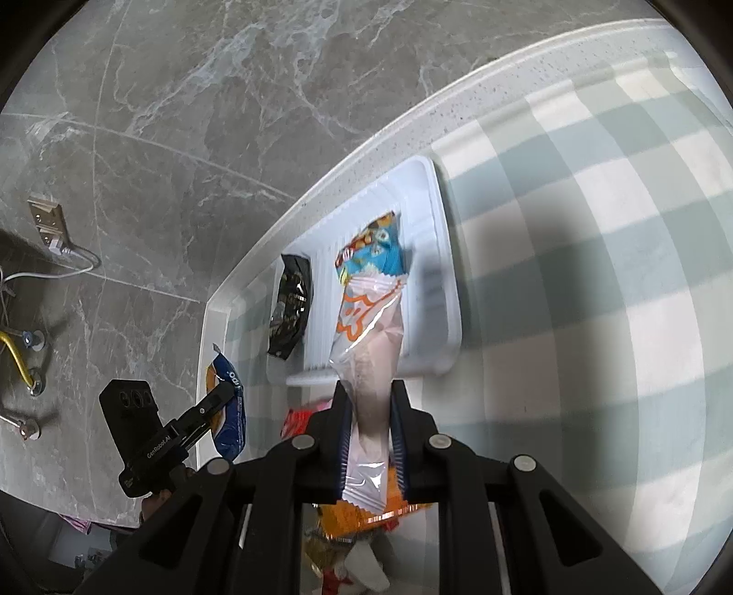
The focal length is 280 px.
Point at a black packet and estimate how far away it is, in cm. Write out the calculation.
Location: (291, 307)
Edge pixels: (283, 359), (300, 255)
Span in pixels = √((300 - 283)² + (359 - 255)²) = 105 px
Physical span ≈ 14.0 cm
Depth = focal length · physical span / span in pixels = 280 · 14.0 / 105 = 37.3 cm
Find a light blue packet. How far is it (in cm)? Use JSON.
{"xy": [374, 252], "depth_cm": 22.8}
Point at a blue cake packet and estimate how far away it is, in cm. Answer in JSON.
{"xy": [229, 412], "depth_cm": 23.1}
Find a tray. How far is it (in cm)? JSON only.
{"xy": [447, 275], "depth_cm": 18.3}
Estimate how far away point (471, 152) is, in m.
0.21
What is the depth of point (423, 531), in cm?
17.6
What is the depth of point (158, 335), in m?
0.53
